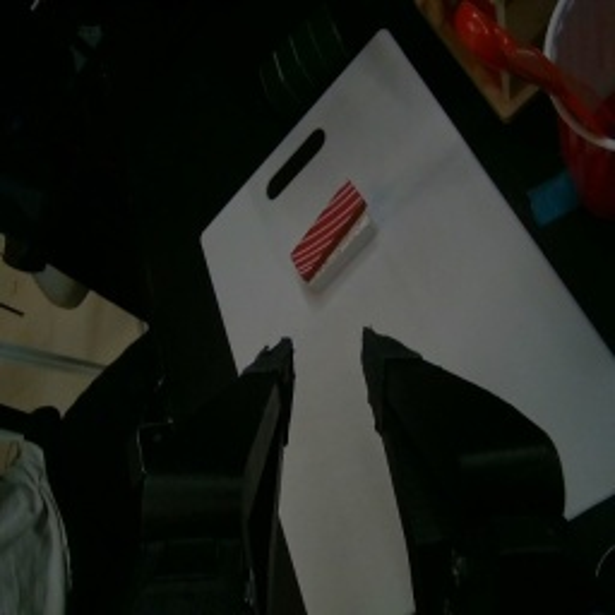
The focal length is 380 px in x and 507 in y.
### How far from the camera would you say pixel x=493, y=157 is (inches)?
Close to 12.3in.

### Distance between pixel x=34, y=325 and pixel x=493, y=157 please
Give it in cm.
Best guess: 267.5cm.

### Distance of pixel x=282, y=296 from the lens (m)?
0.395m.

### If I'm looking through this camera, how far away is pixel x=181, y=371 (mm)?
Somewhere near 448mm.

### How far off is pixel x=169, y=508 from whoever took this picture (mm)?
70mm.

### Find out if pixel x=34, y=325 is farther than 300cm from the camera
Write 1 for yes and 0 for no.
0

